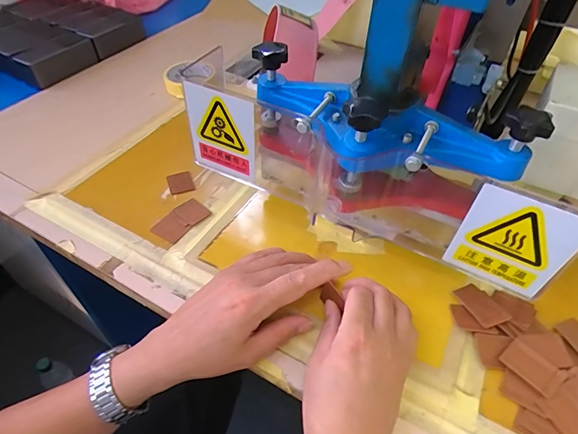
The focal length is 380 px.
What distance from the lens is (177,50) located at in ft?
2.763

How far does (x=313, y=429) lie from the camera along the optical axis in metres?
0.294

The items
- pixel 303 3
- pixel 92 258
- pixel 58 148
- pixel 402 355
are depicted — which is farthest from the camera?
pixel 303 3

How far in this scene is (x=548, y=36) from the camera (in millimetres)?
509

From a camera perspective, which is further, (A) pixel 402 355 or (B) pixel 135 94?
(B) pixel 135 94

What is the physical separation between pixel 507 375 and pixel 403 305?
11.3 cm

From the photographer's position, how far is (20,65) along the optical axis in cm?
66.7

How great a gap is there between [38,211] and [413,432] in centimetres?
48.2

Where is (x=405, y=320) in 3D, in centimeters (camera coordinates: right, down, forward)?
(10.4, 9.3, 34.0)

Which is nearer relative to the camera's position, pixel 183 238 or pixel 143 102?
pixel 183 238

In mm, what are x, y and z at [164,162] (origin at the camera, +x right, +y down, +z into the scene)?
(-180, -78, 553)

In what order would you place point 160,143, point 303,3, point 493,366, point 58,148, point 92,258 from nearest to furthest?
point 493,366 < point 92,258 < point 160,143 < point 58,148 < point 303,3

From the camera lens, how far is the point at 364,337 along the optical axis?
303 millimetres

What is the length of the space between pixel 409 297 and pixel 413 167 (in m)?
0.156

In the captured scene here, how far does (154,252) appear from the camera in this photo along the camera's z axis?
1.431ft

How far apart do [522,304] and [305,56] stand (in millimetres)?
370

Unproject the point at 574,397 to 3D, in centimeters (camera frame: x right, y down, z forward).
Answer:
(24.7, 15.6, 33.0)

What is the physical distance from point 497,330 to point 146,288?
36.0 centimetres

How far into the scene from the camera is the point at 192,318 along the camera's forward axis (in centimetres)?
33.7

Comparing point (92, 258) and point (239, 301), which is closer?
point (239, 301)

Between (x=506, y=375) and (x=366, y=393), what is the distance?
14.8 cm

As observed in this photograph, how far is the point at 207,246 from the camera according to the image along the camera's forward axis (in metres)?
0.440

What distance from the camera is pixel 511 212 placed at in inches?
11.53
